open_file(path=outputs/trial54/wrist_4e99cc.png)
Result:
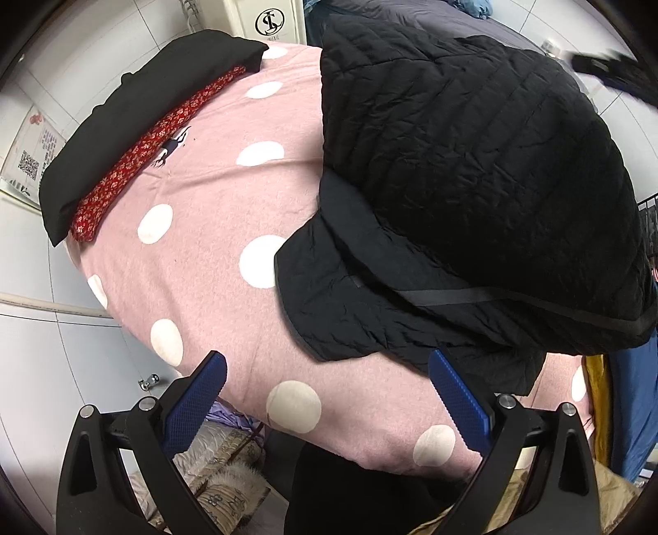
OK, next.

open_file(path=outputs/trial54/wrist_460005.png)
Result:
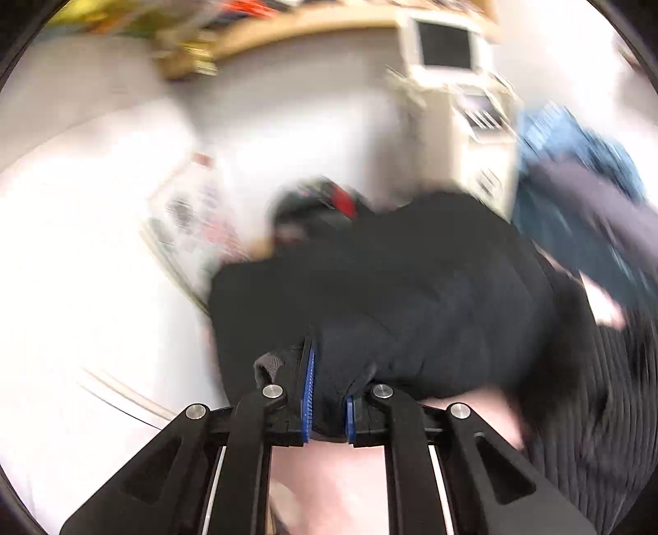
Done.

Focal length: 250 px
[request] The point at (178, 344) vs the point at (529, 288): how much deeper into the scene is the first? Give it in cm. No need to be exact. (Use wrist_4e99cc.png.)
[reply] Around 12 centimetres deeper.
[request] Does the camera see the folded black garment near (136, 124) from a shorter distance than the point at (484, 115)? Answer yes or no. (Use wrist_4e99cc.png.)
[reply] no
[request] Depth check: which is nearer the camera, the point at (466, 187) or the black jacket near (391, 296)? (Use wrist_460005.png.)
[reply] The black jacket near (391, 296) is closer to the camera.
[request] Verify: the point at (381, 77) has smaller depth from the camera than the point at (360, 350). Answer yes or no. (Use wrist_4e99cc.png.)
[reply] yes
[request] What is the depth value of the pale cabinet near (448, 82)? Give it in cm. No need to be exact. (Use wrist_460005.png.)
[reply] Maybe 56 centimetres.
